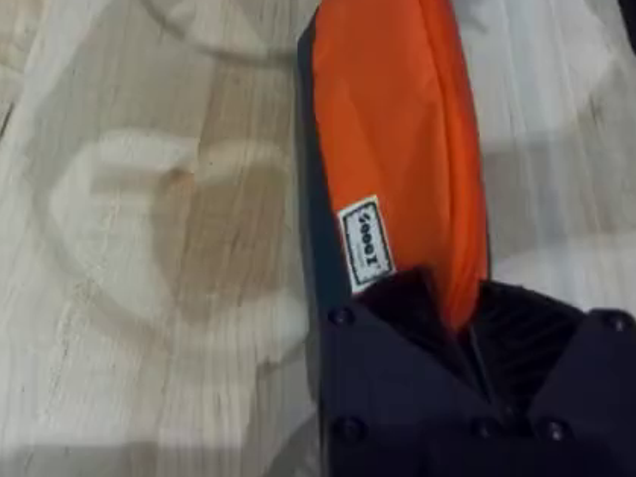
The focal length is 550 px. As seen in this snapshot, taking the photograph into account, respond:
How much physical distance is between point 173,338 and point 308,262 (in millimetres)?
73

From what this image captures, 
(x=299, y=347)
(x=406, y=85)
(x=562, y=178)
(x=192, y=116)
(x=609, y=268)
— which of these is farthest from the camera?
(x=562, y=178)

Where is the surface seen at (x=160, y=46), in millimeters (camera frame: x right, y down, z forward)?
(-87, -105, 303)

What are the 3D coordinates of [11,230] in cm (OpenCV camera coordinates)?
(-13.4, -0.4, 24.0)

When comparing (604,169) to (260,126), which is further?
(604,169)

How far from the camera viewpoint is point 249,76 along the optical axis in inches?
12.17

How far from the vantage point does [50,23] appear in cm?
29.3

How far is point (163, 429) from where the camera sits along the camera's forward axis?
220 millimetres

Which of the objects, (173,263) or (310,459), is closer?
(310,459)

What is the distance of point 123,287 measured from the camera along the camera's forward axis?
0.791 feet

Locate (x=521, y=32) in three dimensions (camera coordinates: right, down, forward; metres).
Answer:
(0.139, -0.141, 0.383)

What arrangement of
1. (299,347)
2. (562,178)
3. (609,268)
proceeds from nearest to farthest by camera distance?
(299,347), (609,268), (562,178)

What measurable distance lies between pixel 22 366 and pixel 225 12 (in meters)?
0.222

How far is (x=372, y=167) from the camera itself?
221 mm

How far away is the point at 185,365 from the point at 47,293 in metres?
0.066

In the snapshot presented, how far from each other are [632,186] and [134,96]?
0.297 metres

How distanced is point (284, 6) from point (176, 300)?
19.8 cm

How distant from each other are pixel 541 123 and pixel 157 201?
0.782 feet

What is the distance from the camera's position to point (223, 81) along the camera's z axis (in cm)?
30.3

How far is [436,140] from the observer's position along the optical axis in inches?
7.89

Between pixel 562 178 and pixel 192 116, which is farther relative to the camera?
pixel 562 178

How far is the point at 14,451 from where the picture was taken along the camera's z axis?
0.672ft

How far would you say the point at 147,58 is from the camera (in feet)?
0.977
